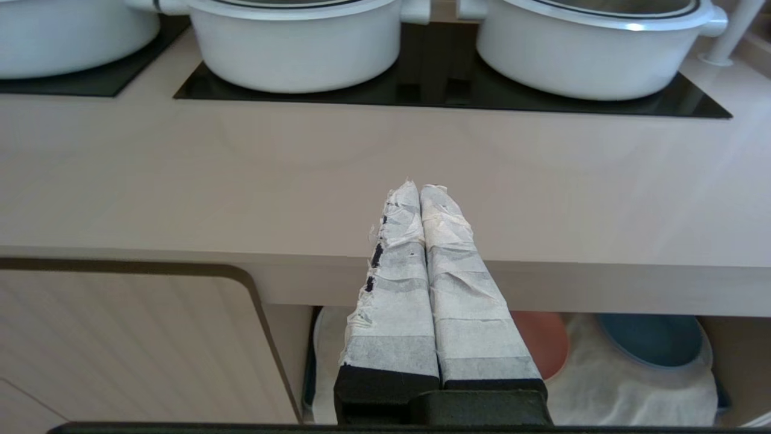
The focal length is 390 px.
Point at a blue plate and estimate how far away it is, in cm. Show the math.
Location: (656, 341)
Opposite edges: (611, 339), (703, 342)
Size in the image = √((703 - 611)² + (342 - 339)²) = 92 px
Actual size ≈ 17.6 cm
Distance = focal length × actual size / size in the image = 390 × 17.6 / 92 = 74.6 cm
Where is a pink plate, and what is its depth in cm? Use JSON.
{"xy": [544, 343], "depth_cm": 76.7}
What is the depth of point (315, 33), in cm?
50.5
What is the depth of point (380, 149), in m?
0.487
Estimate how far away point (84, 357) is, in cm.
51.2
